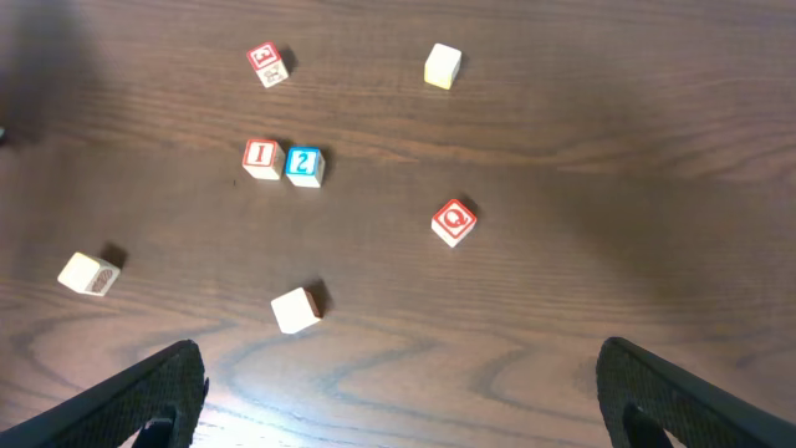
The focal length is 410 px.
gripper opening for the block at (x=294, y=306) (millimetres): 36
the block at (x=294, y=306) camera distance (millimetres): 358
